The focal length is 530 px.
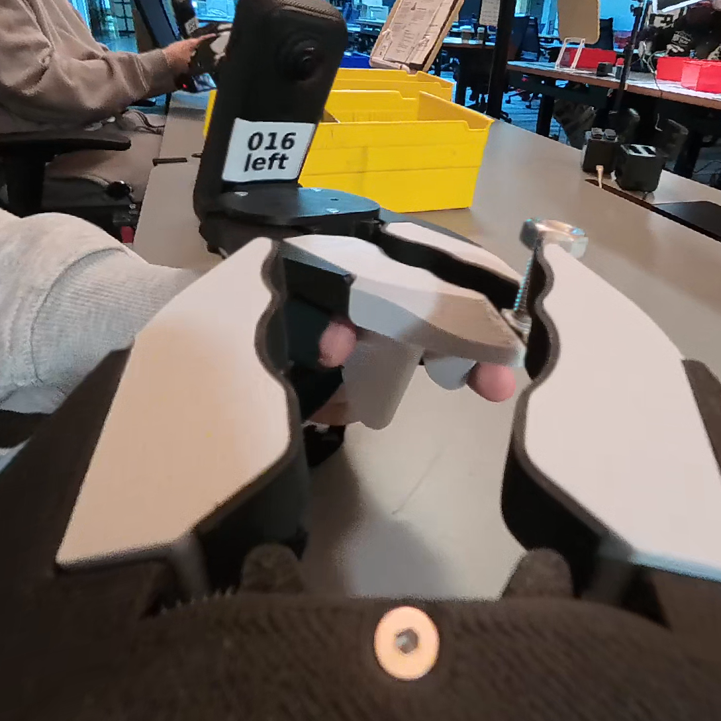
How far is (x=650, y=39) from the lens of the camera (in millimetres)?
2570

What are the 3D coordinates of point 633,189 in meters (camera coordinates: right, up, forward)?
(0.375, 0.239, 0.668)

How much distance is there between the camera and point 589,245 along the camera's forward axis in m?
0.506

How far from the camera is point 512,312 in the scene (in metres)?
0.160

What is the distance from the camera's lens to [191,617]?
5.9 centimetres

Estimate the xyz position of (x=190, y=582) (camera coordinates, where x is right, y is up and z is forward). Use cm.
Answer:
(-2.0, -2.5, 7.1)

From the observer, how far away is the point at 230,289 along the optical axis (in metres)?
0.108

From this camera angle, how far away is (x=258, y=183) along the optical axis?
0.242 meters

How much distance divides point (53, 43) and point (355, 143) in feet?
2.329

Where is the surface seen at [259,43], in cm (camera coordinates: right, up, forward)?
(-3.8, 12.2, 19.0)

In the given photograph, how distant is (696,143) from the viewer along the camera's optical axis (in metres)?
2.123

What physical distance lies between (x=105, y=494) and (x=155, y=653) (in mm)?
25

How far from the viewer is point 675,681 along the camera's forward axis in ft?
0.168

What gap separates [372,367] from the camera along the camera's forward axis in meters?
0.183
